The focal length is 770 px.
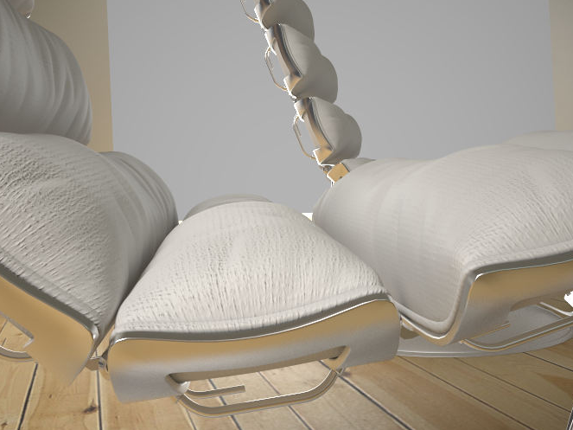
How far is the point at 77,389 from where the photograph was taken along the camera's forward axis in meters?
1.40

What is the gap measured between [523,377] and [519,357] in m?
0.14

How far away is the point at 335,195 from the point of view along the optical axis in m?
0.74

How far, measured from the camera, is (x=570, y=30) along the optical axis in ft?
26.3

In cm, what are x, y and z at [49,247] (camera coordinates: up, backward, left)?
(-1, -33, 10)

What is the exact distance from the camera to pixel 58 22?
6.68m

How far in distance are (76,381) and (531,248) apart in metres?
1.26

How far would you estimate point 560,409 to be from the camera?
3.76 ft

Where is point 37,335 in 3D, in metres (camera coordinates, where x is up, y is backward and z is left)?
(-0.05, -0.33, 0.10)

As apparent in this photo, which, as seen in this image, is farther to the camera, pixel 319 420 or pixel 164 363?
pixel 319 420

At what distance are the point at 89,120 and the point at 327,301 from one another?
0.52 m

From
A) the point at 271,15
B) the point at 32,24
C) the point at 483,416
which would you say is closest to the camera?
the point at 32,24

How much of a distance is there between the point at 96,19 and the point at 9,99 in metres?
6.65

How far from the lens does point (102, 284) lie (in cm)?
33

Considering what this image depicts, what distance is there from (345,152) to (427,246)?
132 centimetres

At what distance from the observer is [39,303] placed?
1.03 ft

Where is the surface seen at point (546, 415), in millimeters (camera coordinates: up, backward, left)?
(-289, -1122, -376)

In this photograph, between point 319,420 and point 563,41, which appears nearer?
point 319,420

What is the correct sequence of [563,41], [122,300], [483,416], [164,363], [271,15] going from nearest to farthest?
[164,363] → [122,300] → [483,416] → [271,15] → [563,41]

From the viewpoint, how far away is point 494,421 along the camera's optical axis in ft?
3.64

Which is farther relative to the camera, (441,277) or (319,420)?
(319,420)

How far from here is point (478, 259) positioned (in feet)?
1.11

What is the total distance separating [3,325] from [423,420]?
135cm
